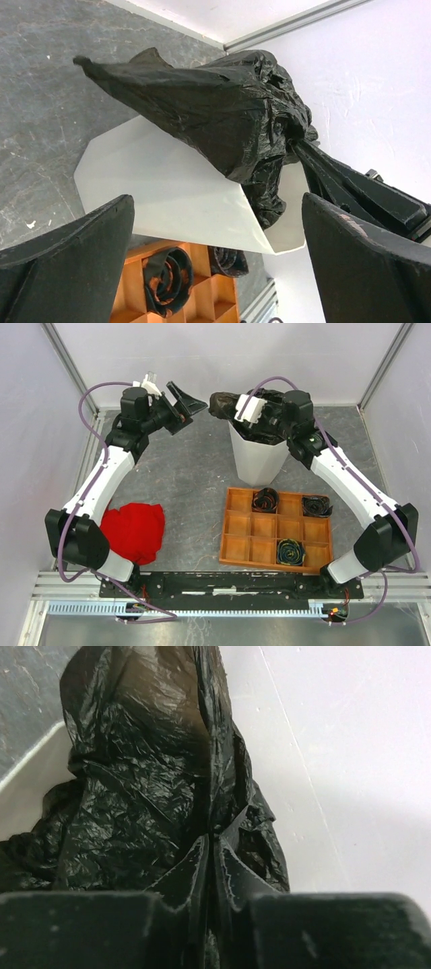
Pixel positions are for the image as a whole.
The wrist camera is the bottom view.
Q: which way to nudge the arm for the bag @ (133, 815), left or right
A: Looks like left.
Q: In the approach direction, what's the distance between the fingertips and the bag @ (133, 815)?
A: It's 1.9 cm.
